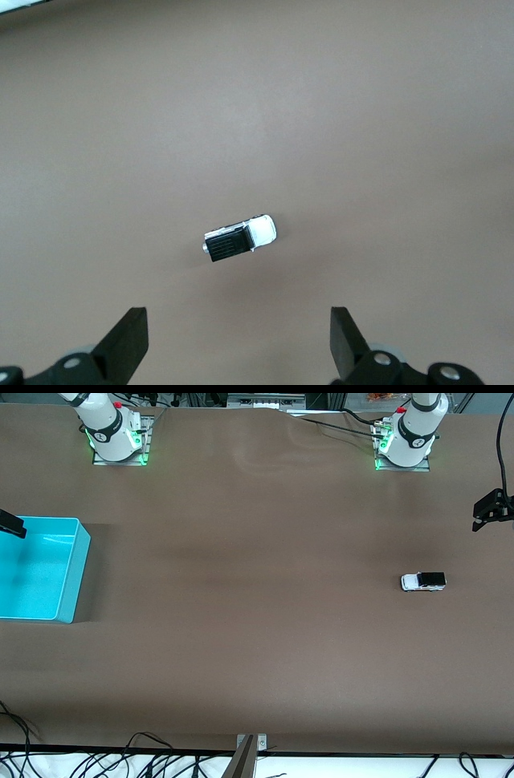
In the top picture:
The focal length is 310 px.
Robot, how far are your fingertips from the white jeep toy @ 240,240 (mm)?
368 mm
